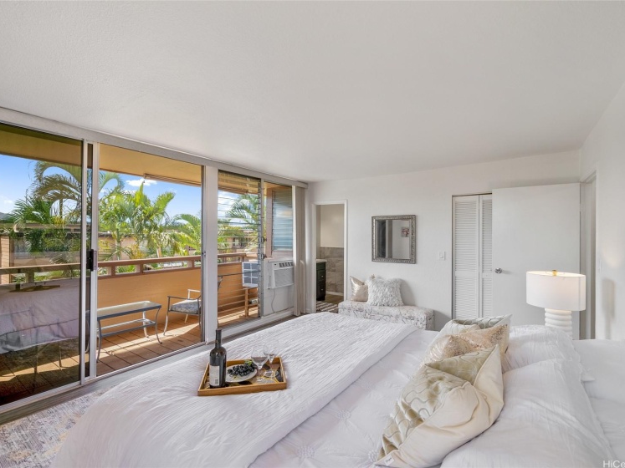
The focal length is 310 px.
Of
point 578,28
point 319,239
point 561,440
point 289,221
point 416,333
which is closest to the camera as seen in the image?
point 561,440

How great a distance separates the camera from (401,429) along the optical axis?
1.15 metres

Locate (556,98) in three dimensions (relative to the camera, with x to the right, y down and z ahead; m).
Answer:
(1.75, -0.98, 2.16)

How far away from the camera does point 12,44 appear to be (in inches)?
64.6

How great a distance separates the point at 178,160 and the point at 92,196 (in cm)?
99

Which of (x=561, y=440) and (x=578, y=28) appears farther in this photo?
(x=578, y=28)

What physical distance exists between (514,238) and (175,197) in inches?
188

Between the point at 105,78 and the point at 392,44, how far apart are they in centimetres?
175

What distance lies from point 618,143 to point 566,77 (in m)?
0.58

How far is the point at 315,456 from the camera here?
1177 millimetres

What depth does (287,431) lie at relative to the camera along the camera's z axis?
129cm

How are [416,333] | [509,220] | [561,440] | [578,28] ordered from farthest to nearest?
[509,220]
[416,333]
[578,28]
[561,440]

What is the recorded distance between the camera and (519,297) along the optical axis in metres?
3.65

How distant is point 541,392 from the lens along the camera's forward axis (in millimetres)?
1148

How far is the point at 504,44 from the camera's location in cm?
155

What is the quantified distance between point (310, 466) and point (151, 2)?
195 cm

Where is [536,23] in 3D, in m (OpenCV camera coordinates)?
(1.04, -0.97, 1.39)

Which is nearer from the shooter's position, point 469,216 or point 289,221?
point 469,216

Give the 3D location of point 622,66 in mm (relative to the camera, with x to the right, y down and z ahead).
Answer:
(1790, -967, 1721)

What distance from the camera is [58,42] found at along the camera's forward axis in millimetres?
1617

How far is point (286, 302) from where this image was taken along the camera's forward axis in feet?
18.2

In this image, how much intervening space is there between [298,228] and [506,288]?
3324 millimetres

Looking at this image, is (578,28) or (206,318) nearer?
(578,28)
